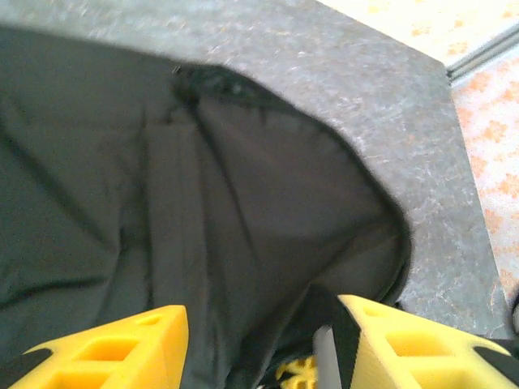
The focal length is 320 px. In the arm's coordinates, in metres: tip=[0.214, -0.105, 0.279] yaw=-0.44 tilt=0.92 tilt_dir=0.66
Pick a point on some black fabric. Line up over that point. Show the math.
Black fabric: at (114, 134)
Going straight down, the gripper lands at: (124, 308)
Gap right in the picture ~ -0.038 m
Gap up in the picture ~ 0.135 m
Picture right, in the arm's axes = (cos(yaw), sin(yaw)) = (cos(-0.44), sin(-0.44)) = (0.905, -0.426)
Picture up, in the arm's axes = (-sin(yaw), cos(yaw)) = (0.426, 0.905)
Move = gap right * picture right + gap up * picture up = -0.038 * (0.905, -0.426) + 0.135 * (0.426, 0.905) = (0.023, 0.138) m
Goal = tip + move = (0.214, -0.105) + (0.023, 0.138) = (0.237, 0.033) m
Length of the move = sqrt(0.023**2 + 0.138**2) = 0.140 m
Lined up before moving (within 0.02 m)? 0.140 >= 0.02, so no
